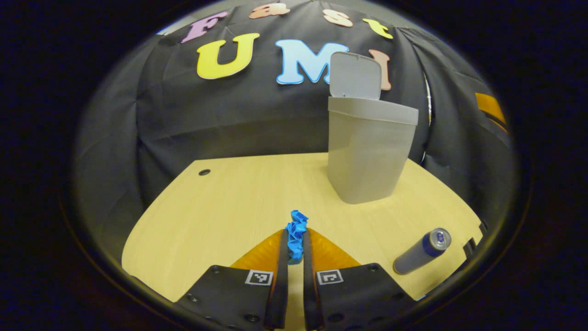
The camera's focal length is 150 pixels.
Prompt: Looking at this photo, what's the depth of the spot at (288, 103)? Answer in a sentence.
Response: The camera is 23.7 inches from the spot at (288, 103).

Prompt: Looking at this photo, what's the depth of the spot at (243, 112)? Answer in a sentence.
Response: The camera is 24.0 inches from the spot at (243, 112).

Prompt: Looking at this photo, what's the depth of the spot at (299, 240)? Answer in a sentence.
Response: The camera is 4.8 inches from the spot at (299, 240).

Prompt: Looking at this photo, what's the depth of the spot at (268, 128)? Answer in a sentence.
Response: The camera is 26.2 inches from the spot at (268, 128).

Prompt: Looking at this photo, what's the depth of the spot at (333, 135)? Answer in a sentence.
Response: The camera is 15.5 inches from the spot at (333, 135).

